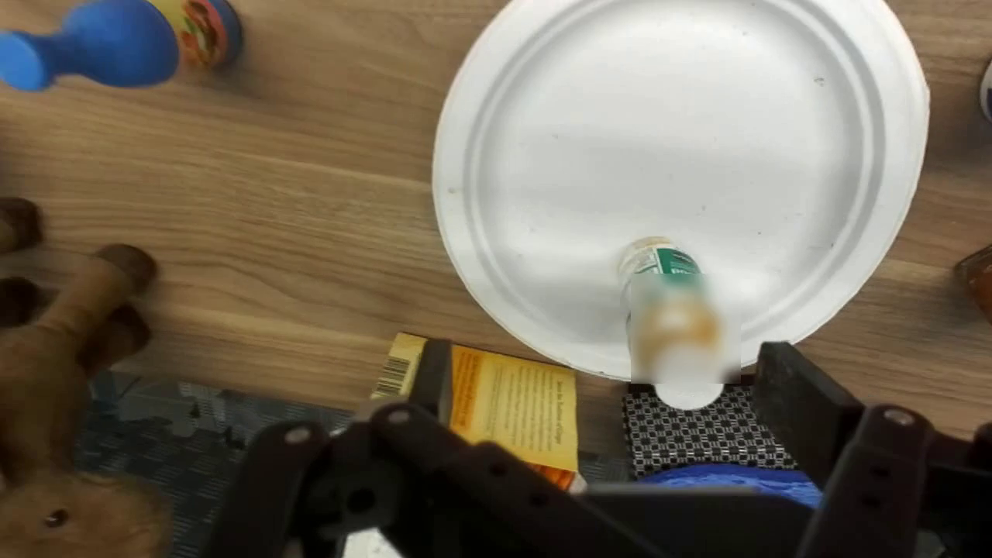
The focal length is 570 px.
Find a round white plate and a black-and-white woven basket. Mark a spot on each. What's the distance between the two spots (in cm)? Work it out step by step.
Round white plate: at (666, 116), depth: about 26.5 cm
Black-and-white woven basket: at (697, 438), depth: about 29.7 cm
Difference in the image plane: about 16.1 cm
Depth difference = 29.7 - 26.5 = 3.2 cm
Straight-line distance = sqrt(difference in the image plane^2 + depth difference^2) = sqrt(16.1^2 + 3.2^2) = 16.4 cm
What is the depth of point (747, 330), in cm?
29.9
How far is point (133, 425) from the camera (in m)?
0.58
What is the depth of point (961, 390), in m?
0.33
